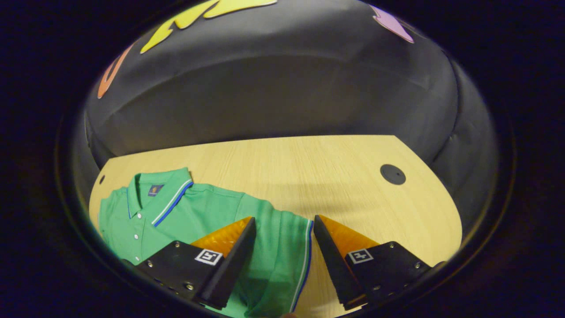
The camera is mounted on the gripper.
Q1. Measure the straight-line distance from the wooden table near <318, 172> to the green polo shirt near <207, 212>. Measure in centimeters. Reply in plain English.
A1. Roughly 17.0 cm.

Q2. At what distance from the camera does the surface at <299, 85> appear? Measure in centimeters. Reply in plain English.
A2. 23.3 cm from the camera.

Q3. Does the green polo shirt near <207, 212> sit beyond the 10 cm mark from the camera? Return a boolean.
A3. true

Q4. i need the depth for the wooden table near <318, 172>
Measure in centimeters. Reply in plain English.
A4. 20.9 cm, roughly.

